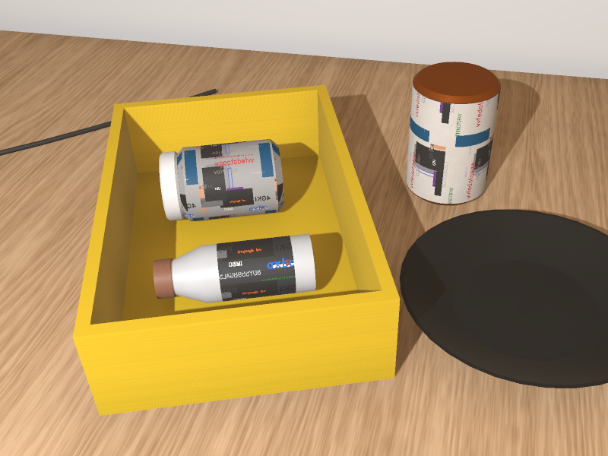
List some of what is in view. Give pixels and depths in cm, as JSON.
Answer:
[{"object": "bottle", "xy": [239, 270], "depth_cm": 51.3}, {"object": "jar", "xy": [222, 180], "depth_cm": 58.2}]

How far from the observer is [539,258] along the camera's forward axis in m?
0.563

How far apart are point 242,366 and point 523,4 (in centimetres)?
56.6

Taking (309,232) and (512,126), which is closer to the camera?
(309,232)

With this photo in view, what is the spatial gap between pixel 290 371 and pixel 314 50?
0.544 meters

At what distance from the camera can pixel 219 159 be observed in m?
0.586

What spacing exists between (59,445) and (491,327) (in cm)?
30.7

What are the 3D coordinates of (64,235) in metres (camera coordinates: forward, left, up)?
(0.619, 0.213, -0.006)

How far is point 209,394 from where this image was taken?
46.4 cm

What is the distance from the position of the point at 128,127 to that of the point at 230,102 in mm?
100

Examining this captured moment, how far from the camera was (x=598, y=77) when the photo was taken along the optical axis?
0.822 m

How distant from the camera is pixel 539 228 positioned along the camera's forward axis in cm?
57.4

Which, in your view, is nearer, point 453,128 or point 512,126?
point 453,128

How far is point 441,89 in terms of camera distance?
577 mm

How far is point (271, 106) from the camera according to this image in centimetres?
66.5

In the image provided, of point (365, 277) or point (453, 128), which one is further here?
point (453, 128)

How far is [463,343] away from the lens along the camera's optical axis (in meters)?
0.486

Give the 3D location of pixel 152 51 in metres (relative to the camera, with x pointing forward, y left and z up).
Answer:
(0.930, 0.203, 0.236)
